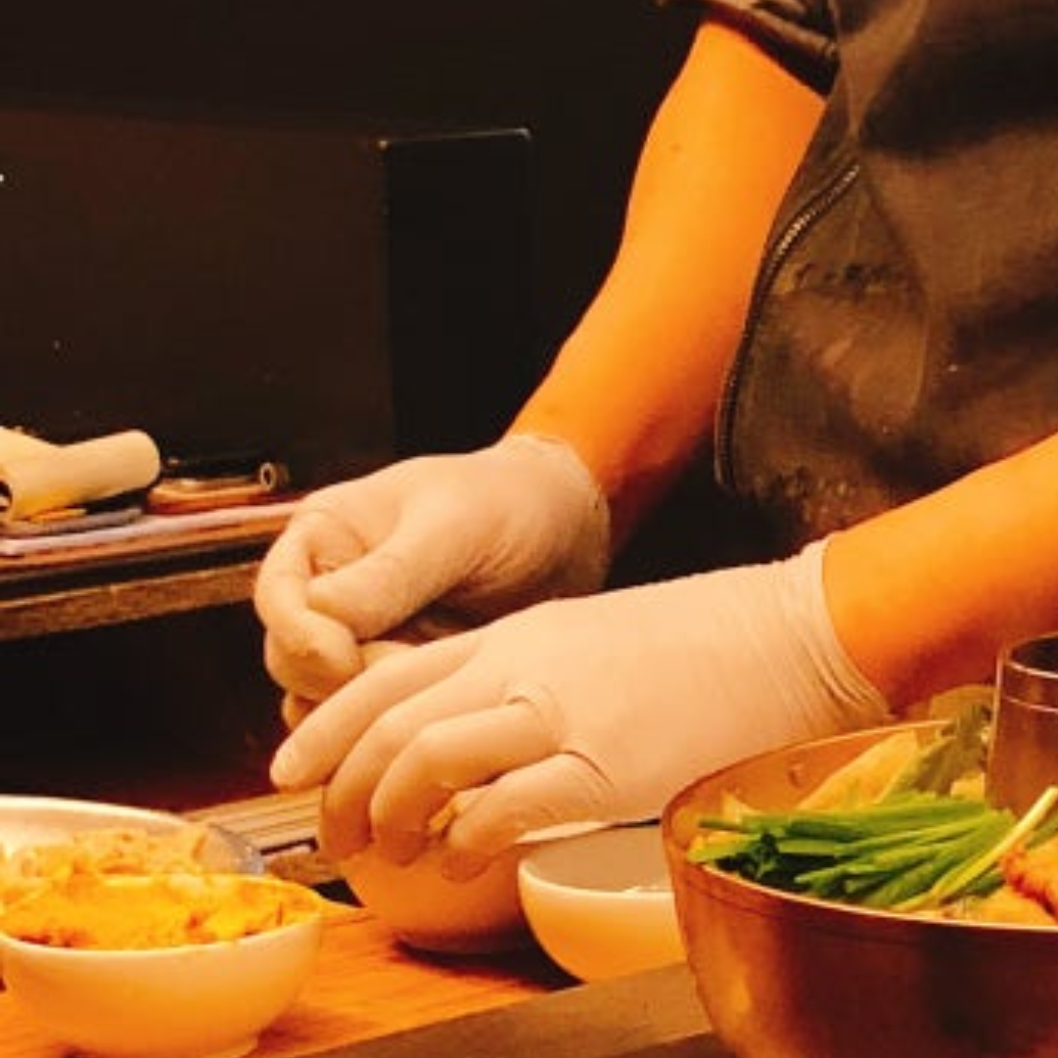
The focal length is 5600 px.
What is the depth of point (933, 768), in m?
1.707
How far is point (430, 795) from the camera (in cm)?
197.8
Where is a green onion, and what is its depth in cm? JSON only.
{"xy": [881, 847], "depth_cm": 159.6}
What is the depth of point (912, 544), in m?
2.038
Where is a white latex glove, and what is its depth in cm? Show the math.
Pixel: (578, 713)
Edges: (283, 786), (835, 639)
Size in pixels = √((835 - 283)² + (786 - 639)²) = 571 px
True size ≈ 20.3 cm
Distance = focal length · true size / size in pixels = 5600 · 20.3 / 571 = 199.1 cm
